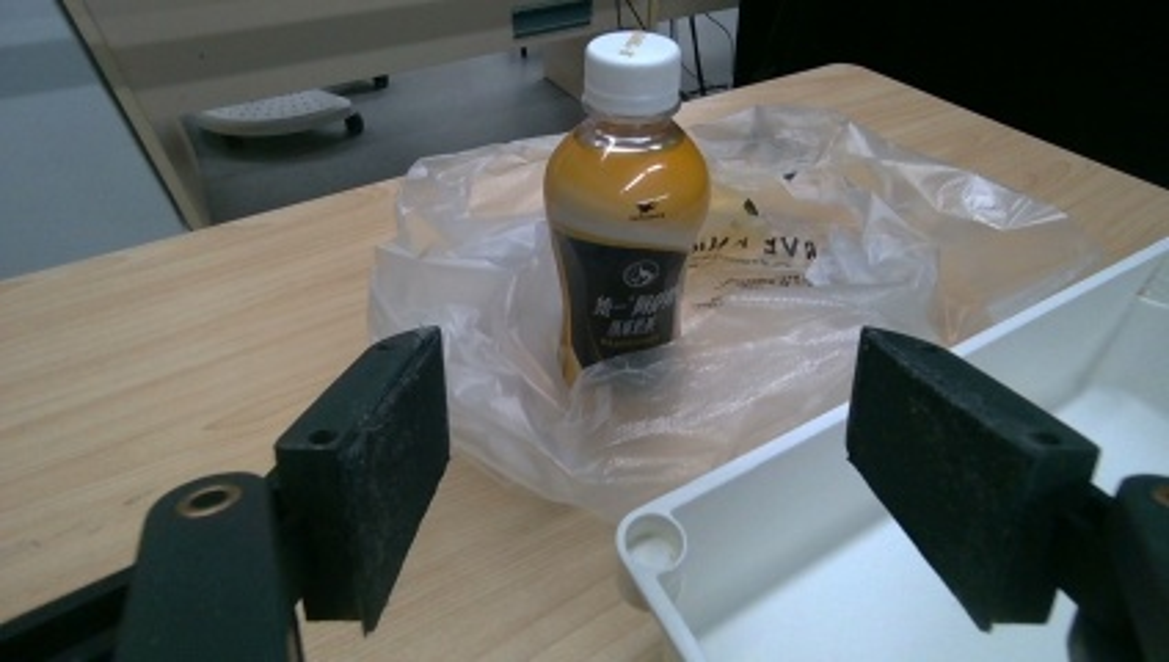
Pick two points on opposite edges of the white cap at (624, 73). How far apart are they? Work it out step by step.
Physical size ≈ 2.9 cm
Opposite edges: (585, 73), (679, 73)
Size in the image = 679 - 585 = 94 px
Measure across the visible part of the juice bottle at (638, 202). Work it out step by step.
Physical size ≈ 5.7 cm
Opposite edges: (546, 212), (710, 195)
Size in the image = sqrt((710 - 546)^2 + (212 - 195)^2) = 165 px
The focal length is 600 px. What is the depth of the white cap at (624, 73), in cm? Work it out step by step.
Depth = focal length * physical size / size in the image = 600 * 2.9 / 94 = 18.5 cm
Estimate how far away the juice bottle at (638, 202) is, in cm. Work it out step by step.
Depth = focal length * physical size / size in the image = 600 * 5.7 / 165 = 20.7 cm
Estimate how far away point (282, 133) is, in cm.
179.4
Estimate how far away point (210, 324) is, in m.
0.34
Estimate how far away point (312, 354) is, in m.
0.32
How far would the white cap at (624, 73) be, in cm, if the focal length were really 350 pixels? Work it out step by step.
Depth = focal length * physical size / size in the image = 350 * 2.9 / 94 = 10.8 cm
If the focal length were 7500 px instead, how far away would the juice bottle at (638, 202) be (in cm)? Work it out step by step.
Depth = focal length * physical size / size in the image = 7500 * 5.7 / 165 = 259.1 cm
